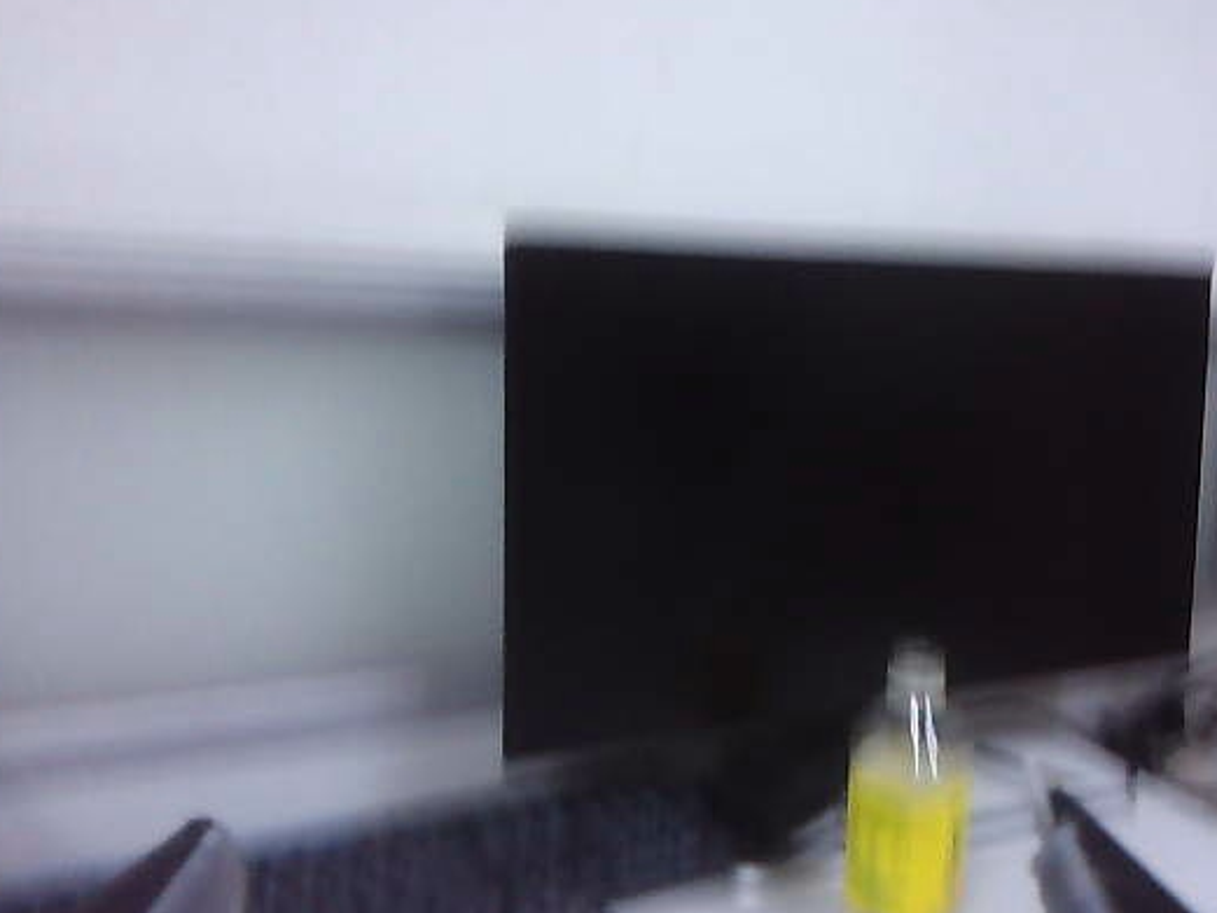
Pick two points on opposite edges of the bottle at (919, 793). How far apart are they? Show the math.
Real span: about 6.3 cm
Edges: (848, 790), (967, 795)
Span in the image = sqrt((967 - 848)^2 + (795 - 790)^2) = 119 px
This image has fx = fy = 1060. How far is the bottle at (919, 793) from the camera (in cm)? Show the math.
Depth = focal length * real span / span in the image = 1060 * 6.3 / 119 = 56.1 cm
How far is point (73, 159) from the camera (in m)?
0.56
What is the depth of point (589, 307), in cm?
59.3
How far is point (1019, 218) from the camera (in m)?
0.84
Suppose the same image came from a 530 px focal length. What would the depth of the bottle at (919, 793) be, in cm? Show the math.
Depth = focal length * real span / span in the image = 530 * 6.3 / 119 = 28.1 cm
